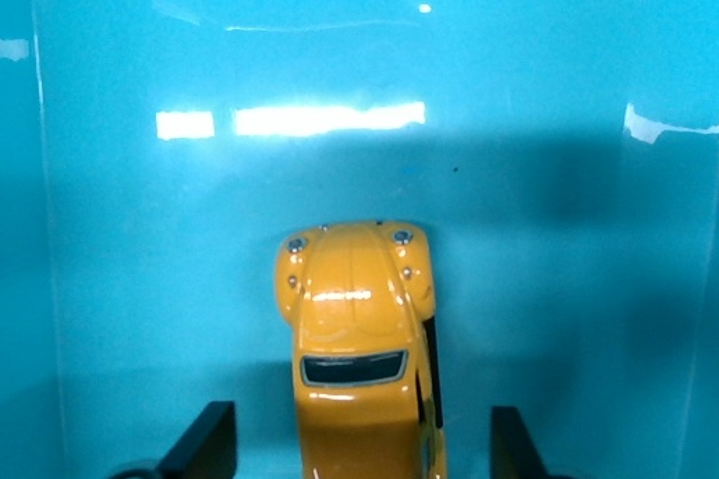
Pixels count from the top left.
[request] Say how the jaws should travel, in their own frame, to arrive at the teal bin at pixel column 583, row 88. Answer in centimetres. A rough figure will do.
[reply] Move the gripper 7 cm right, 11 cm up and 1 cm forward.
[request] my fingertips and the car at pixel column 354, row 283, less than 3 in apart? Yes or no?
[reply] yes
